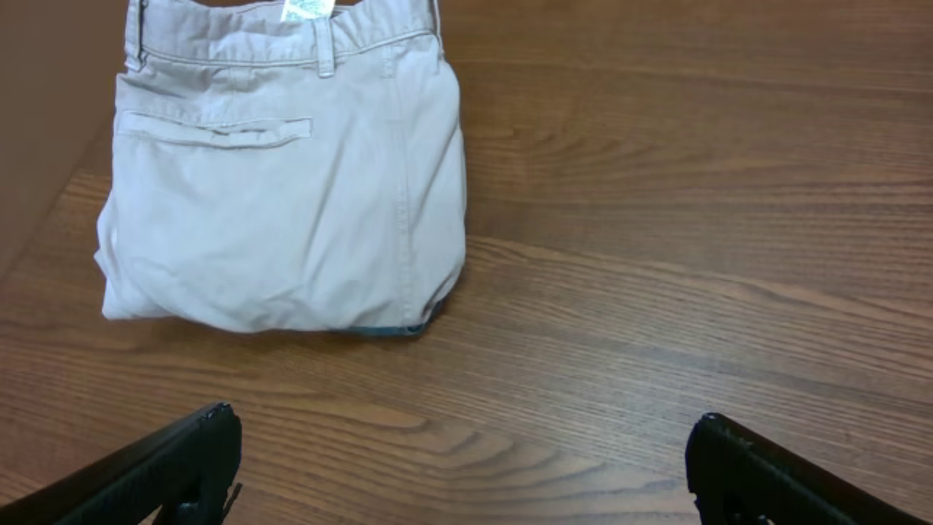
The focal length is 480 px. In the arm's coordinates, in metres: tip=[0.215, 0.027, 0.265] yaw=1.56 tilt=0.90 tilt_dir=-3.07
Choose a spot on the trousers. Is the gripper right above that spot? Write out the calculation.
Trousers: pixel (277, 190)
Spot straight below the gripper: (505, 469)
Error right in the picture ≈ -0.148 m
Error up in the picture ≈ 0.171 m
Picture right, in the arm's axes = (cos(yaw), sin(yaw)) = (cos(1.56), sin(1.56)) = (0.011, 1.000)
Picture up, in the arm's axes = (-sin(yaw), cos(yaw)) = (-1.000, 0.011)
Move = error right × picture right + error up × picture up = -0.148 × (0.011, 1.000) + 0.171 × (-1.000, 0.011) = (-0.173, -0.146) m
New position = tip + move = (0.215, 0.027) + (-0.173, -0.146) = (0.042, -0.119) m
Length of the move = √((-0.173)² + (-0.146)²) = 0.226 m
Lined up (within 0.02 m)? 0.226 ≥ 0.02, so no
